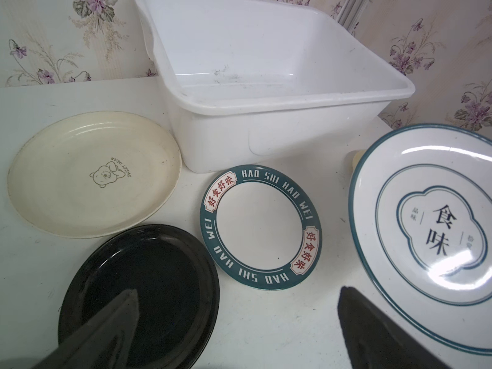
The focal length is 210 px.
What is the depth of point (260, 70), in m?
0.54
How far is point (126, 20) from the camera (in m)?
0.40
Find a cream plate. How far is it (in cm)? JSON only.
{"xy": [92, 172], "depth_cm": 29.2}
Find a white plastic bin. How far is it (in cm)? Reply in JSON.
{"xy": [267, 108], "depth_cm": 24.0}
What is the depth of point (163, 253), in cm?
24.8
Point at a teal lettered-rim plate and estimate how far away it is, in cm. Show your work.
Pixel: (261, 230)
Opposite edges: (213, 180), (308, 275)
Apparent size = √((308 − 213)² + (275 − 180)²) = 134 px
True size ≈ 18.0 cm
Depth = focal length × true size / apparent size = 210 × 18.0 / 134 = 28.2 cm
